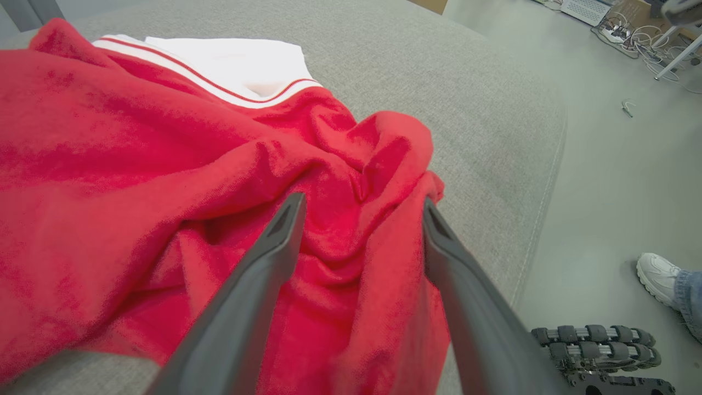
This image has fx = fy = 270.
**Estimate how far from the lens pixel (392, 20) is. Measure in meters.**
approximately 0.320 m

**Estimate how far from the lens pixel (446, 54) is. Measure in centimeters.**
approximately 28.7 cm

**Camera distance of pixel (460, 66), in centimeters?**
approximately 27.5 cm

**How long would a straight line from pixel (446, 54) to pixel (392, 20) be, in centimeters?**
approximately 8.5 cm

